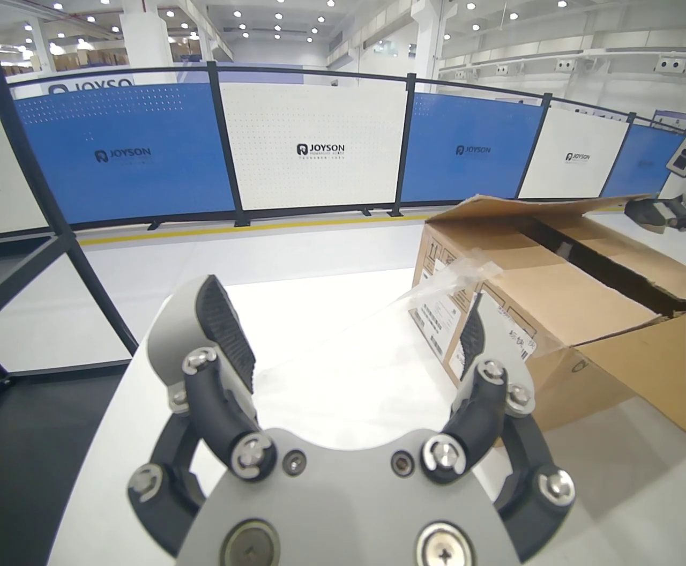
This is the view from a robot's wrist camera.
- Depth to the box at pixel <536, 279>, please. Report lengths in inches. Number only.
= 9.4
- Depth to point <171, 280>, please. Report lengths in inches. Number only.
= 62.4
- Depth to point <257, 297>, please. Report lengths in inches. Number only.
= 18.3
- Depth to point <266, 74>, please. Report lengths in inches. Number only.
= 70.1
